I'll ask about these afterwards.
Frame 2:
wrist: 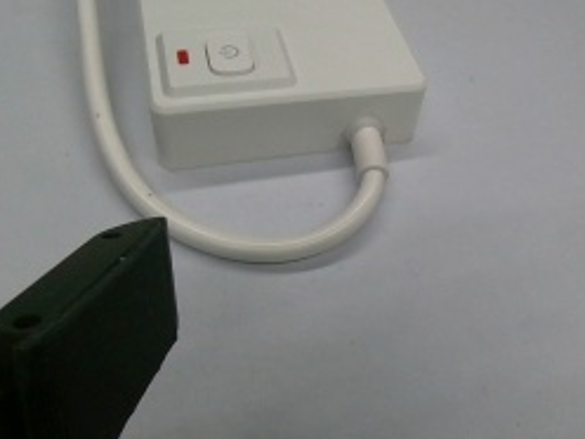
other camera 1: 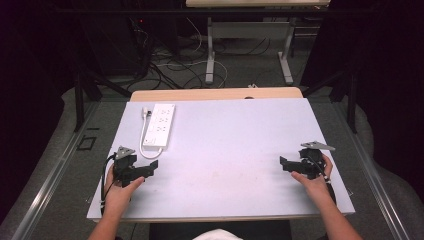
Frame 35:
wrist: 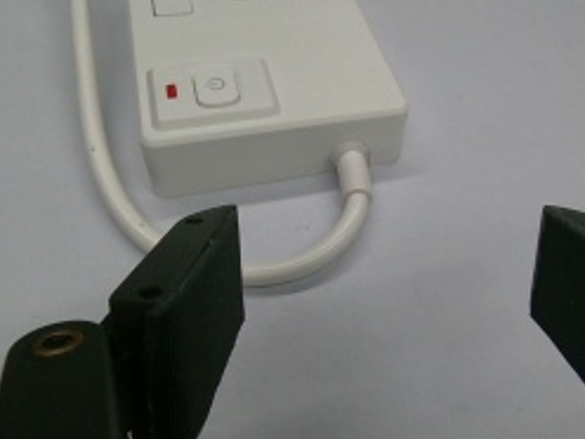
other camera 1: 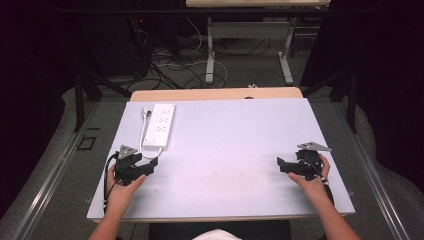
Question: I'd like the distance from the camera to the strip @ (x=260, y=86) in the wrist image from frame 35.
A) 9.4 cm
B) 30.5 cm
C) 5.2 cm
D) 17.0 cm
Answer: D

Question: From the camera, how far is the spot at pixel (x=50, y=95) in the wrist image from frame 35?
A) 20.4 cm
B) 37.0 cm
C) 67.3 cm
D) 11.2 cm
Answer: A

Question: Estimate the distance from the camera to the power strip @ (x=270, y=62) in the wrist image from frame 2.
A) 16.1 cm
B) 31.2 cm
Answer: A

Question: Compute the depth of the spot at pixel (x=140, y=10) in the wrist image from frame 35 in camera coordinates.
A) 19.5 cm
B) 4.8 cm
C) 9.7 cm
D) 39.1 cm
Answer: A

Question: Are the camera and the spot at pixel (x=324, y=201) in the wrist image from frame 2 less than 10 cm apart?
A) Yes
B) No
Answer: B

